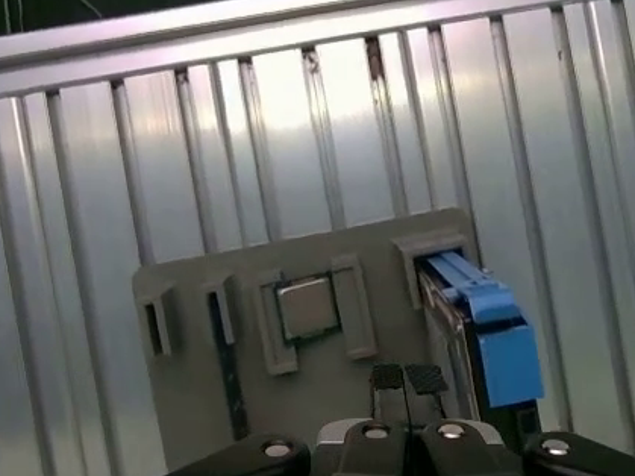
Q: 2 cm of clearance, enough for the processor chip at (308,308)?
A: No.
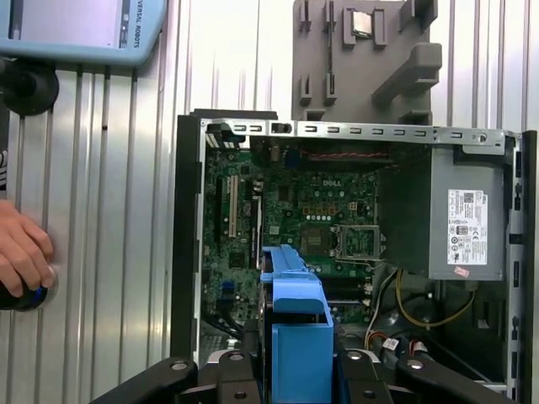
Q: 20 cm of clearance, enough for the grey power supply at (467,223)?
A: Yes.
